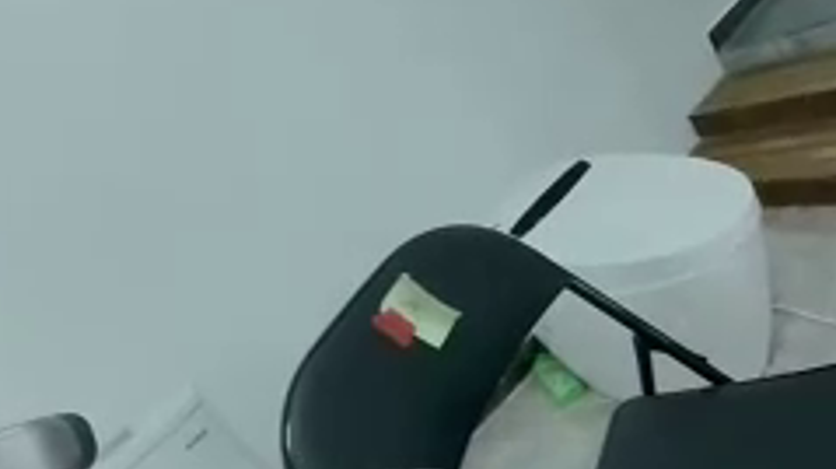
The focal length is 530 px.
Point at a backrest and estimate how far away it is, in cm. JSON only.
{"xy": [404, 397], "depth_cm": 51.1}
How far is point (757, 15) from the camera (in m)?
2.11
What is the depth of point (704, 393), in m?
0.64
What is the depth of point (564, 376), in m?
1.41
